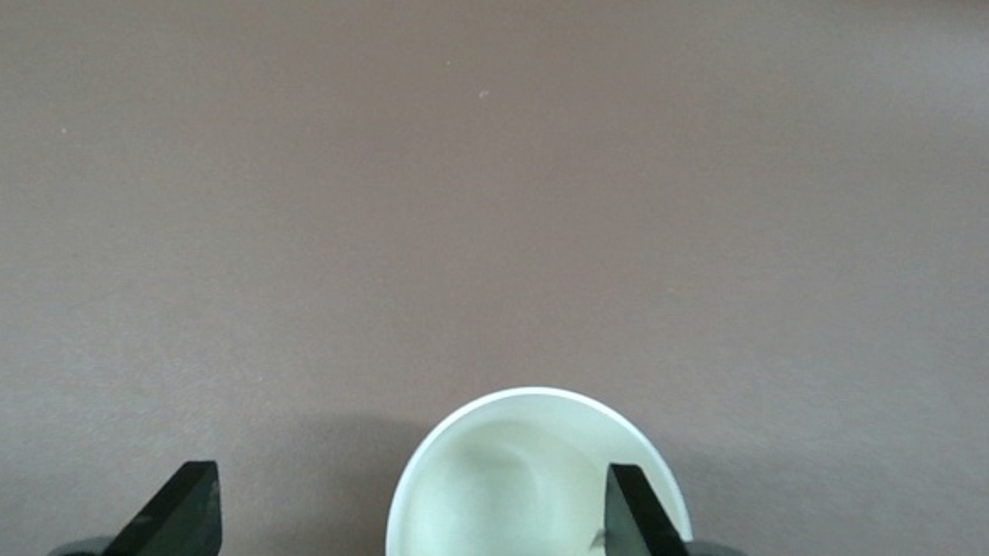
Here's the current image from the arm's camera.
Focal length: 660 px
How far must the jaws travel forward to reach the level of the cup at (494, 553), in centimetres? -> 5.6
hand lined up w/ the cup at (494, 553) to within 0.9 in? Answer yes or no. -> No.
